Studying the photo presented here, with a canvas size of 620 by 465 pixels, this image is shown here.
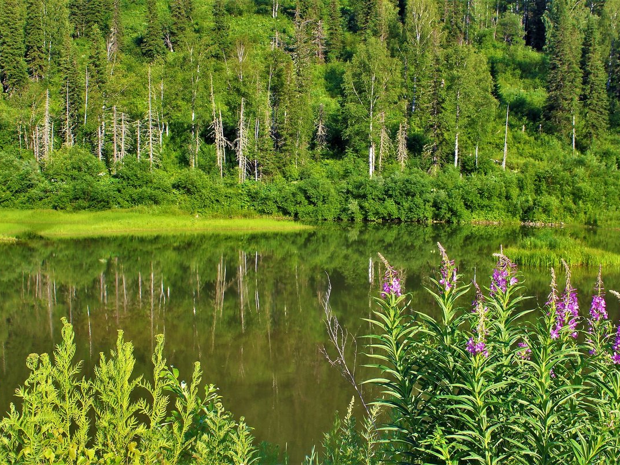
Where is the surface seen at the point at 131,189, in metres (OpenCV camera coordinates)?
(-13.65, -3.26, 39.96)

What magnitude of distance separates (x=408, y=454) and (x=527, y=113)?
5372 centimetres

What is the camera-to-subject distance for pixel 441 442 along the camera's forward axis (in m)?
2.97

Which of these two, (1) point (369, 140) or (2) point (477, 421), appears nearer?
(2) point (477, 421)

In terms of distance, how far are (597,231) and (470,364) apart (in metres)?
33.2

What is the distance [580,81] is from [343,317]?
46794 millimetres

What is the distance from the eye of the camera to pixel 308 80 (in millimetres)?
49711

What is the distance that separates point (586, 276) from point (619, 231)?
1891 centimetres

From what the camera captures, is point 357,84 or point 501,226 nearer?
point 501,226

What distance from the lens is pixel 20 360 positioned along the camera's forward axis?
969cm

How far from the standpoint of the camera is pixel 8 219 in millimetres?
34274

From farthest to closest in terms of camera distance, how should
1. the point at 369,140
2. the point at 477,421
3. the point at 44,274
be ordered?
the point at 369,140
the point at 44,274
the point at 477,421

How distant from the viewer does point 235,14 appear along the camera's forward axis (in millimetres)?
74070

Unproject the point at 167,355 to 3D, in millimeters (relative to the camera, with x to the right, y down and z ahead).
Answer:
(-2676, 2312, 9828)

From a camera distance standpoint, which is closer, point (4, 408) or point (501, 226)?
point (4, 408)

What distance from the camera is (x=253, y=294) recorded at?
15.4m

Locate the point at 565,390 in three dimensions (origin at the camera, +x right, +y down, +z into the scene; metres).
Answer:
(1.64, 1.02, 3.29)

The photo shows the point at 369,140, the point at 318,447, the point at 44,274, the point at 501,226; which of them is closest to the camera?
the point at 318,447

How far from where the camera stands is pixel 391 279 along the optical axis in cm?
339

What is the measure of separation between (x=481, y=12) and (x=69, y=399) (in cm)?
8254

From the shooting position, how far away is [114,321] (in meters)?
12.5

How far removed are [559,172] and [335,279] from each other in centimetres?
2916

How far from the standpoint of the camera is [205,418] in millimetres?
4063
